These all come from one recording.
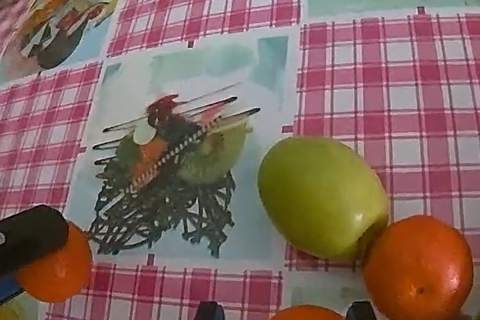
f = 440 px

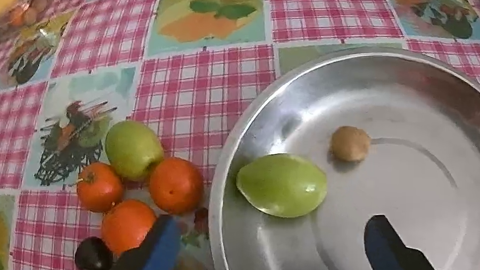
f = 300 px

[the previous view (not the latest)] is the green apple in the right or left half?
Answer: Right.
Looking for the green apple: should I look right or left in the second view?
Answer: Left.
